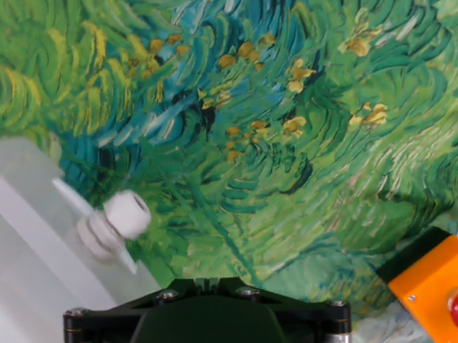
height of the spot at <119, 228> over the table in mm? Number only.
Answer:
163
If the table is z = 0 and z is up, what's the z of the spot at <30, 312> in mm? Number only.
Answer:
109
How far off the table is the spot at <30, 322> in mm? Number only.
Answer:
109
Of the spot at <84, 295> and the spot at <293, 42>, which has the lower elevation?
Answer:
spot at <293, 42>
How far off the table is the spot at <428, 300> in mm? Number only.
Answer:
61
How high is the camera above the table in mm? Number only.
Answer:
421
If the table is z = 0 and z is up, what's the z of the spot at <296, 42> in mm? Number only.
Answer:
0
